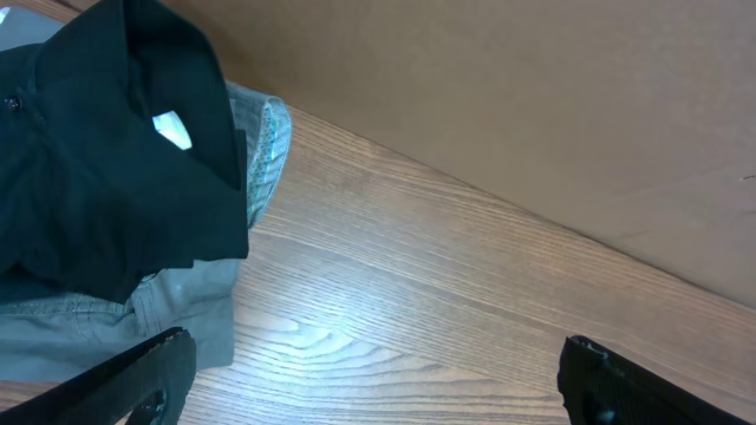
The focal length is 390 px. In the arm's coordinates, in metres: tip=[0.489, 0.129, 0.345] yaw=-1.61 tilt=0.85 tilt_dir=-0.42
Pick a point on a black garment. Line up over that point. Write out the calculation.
Black garment: pixel (96, 155)
Where the gripper would land: (246, 340)
Error right in the picture ≈ -0.130 m
Error up in the picture ≈ 0.126 m
Picture right, in the arm's axes = (cos(yaw), sin(yaw)) = (cos(-1.61), sin(-1.61)) = (-0.039, -0.999)
Picture up, in the arm's axes = (-sin(yaw), cos(yaw)) = (0.999, -0.039)
Move = error right · picture right + error up · picture up = -0.130 · (-0.039, -0.999) + 0.126 · (0.999, -0.039) = (0.131, 0.125) m
Target = tip + move = (0.489, 0.129) + (0.131, 0.125) = (0.620, 0.254) m
Length of the move = √(0.131² + 0.125²) = 0.181 m
Lined up before moving (within 0.02 m)? 0.181 ≥ 0.02, so no
